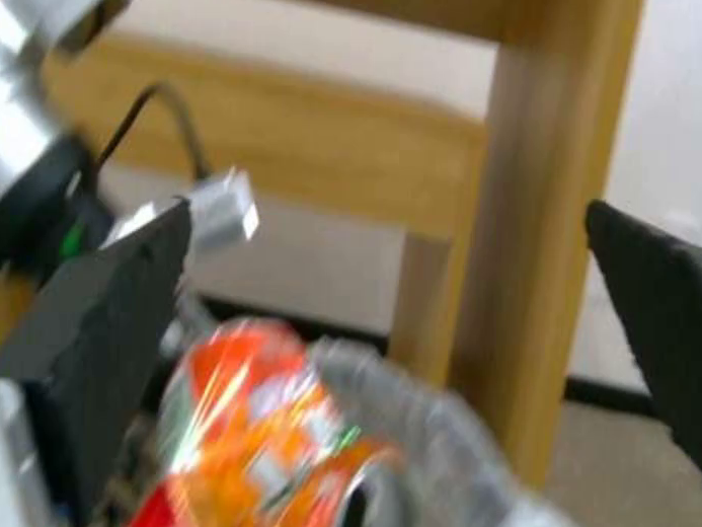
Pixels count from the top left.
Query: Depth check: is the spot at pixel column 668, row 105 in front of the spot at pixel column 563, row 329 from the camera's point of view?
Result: No.
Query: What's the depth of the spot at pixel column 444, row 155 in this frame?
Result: 46.3 centimeters.
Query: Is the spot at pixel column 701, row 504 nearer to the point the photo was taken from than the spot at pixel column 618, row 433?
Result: Yes.
